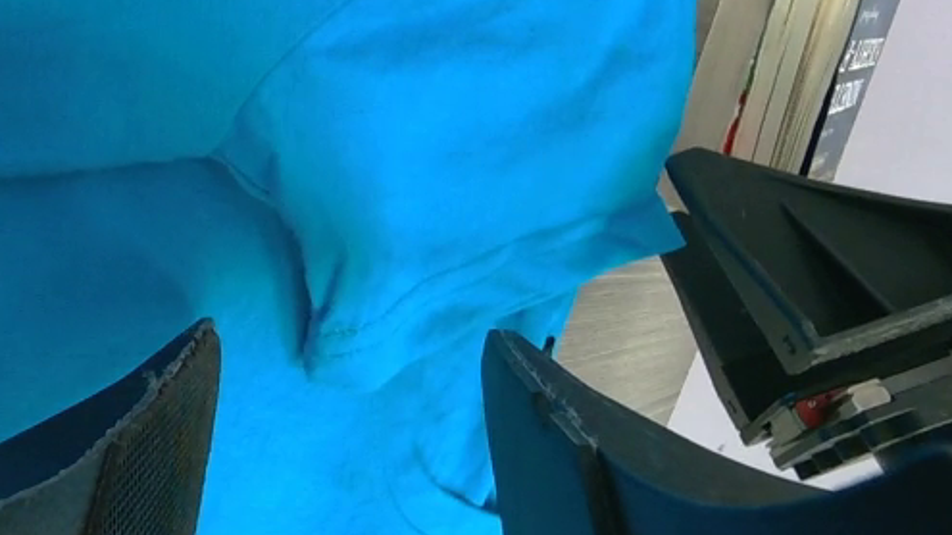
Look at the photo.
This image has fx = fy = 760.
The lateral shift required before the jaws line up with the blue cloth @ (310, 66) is 0.4in left.
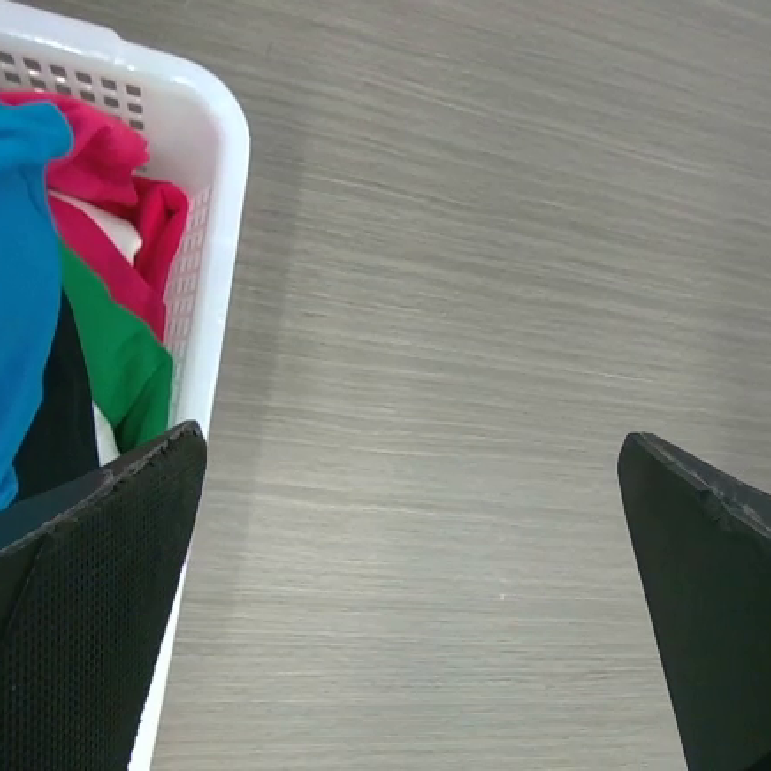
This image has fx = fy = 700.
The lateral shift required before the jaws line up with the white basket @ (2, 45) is 6.9in left.
